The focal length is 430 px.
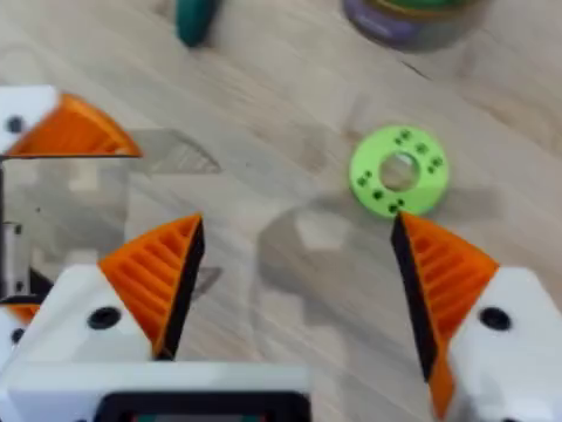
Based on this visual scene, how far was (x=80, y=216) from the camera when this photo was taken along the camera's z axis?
0.449 metres

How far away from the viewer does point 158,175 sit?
1.437 ft

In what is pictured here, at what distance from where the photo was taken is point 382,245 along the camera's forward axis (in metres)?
0.415

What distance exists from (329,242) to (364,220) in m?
0.040

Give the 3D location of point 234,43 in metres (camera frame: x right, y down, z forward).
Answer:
(-0.046, -0.167, 0.426)

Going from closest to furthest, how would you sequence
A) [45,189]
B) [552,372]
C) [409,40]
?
[552,372] < [409,40] < [45,189]

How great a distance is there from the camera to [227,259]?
433mm

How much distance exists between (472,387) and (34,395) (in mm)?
104

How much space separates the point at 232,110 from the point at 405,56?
17.6 centimetres

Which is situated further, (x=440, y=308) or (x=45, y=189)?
(x=45, y=189)

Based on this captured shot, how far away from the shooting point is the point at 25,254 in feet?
1.040

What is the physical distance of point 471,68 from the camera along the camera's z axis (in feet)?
1.322

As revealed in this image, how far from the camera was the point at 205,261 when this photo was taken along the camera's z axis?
0.435m

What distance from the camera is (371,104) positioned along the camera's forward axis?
413 millimetres

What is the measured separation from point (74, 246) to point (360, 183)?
300 millimetres

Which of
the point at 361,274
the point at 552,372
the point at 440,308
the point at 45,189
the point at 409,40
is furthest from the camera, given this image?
the point at 45,189

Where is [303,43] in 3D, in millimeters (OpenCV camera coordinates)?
(22, -164, 418)

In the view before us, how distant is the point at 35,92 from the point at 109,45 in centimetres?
21.5

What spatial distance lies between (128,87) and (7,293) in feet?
0.771

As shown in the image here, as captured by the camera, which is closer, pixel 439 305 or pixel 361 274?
pixel 439 305

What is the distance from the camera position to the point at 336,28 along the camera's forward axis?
0.415 metres

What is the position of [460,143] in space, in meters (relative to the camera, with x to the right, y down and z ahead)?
(0.172, -0.064, 0.405)

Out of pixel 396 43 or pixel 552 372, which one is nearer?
pixel 552 372
